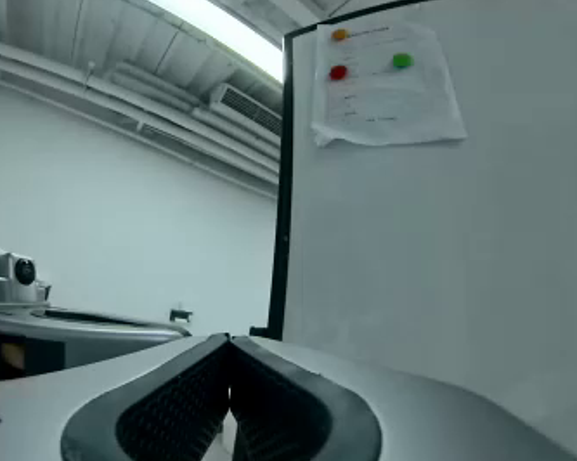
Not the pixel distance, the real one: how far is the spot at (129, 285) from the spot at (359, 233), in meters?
1.95 m.
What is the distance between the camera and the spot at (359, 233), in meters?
0.31 m.
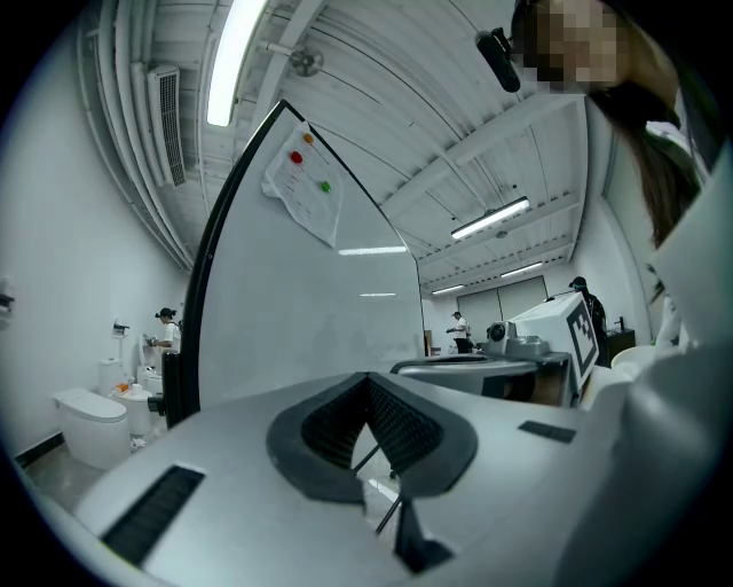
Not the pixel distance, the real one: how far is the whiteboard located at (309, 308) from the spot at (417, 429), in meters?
0.28 m.
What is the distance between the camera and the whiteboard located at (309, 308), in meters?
0.30 m.
